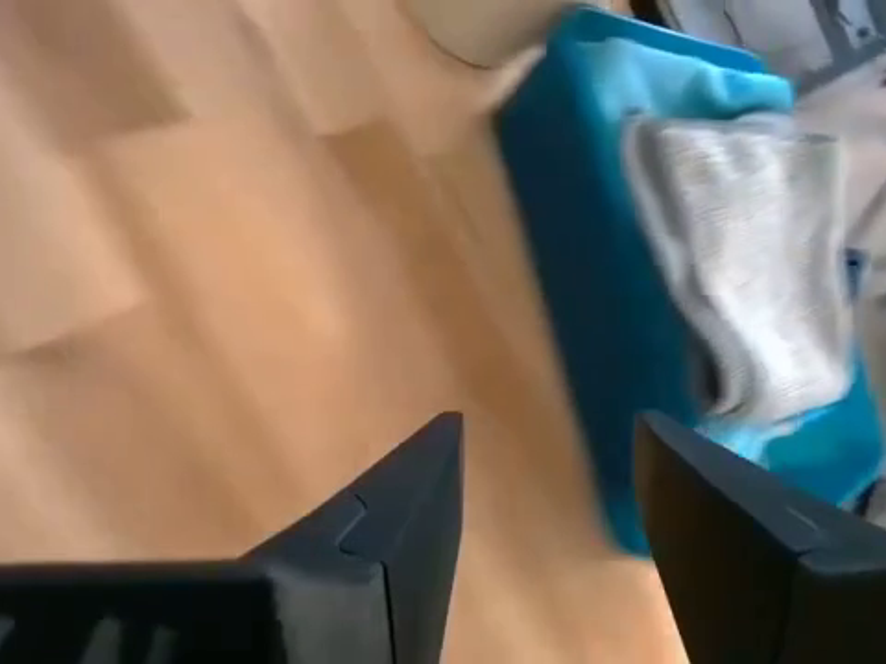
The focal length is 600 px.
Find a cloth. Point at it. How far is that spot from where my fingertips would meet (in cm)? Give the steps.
Where the fingertips would meet: at (554, 437), depth ≈ 10.9 cm
Cloth: at (735, 181), depth ≈ 27.2 cm
Ahead = object depth − fingertip depth = 27.2 − 10.9 = 16.3 cm
Right of the fingertips ≈ 9.9 cm
Down from the fingertips ≈ -8.9 cm
Total distance = √(ahead² + right² + down²) = √(16.3² + 9.9² + (-8.9)²) = 21.0 cm
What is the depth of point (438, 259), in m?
0.261
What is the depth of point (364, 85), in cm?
25.7
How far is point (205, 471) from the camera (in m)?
0.184
